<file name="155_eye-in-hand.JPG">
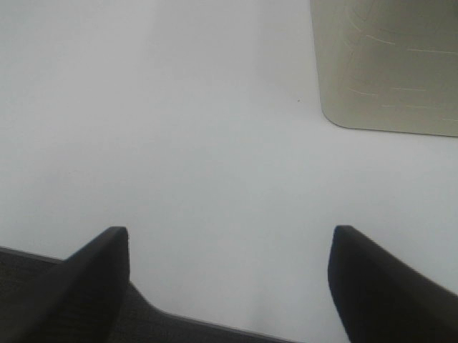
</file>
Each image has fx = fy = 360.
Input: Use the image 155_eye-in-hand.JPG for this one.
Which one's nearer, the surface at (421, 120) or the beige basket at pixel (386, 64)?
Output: the beige basket at pixel (386, 64)
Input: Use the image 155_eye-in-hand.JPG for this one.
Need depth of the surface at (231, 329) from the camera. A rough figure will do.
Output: About 30cm.
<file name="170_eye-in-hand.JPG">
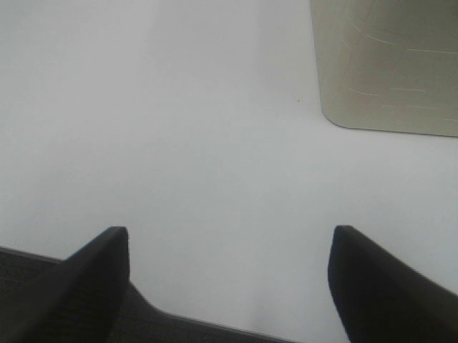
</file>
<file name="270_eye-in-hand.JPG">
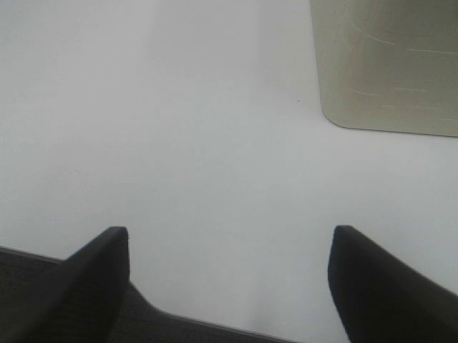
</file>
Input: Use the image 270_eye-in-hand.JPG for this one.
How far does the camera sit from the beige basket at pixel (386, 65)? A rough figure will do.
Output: The camera is 33cm from the beige basket at pixel (386, 65).
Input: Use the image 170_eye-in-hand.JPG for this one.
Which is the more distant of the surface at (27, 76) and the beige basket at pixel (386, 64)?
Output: The surface at (27, 76) is the farther one.
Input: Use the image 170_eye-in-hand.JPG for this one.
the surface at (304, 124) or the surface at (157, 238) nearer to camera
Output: The surface at (157, 238) sits closer.
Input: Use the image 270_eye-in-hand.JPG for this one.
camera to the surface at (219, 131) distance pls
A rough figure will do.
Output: The depth is 41cm.
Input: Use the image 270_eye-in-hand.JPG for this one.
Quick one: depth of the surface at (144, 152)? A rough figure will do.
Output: Roughly 39cm.
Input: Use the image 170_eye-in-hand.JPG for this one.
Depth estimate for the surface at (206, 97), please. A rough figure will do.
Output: About 44cm.
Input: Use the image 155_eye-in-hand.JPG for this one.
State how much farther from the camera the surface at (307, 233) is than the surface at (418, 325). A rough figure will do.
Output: Roughly 27cm.
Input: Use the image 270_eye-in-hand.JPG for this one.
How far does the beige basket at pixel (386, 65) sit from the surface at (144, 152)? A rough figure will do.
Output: Best guess: 26cm.
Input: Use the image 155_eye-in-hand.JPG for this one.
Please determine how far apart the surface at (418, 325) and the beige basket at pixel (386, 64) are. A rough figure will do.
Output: Somewhere around 30cm.
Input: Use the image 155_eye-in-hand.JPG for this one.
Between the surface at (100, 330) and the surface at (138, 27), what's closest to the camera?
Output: The surface at (100, 330) sits closer.
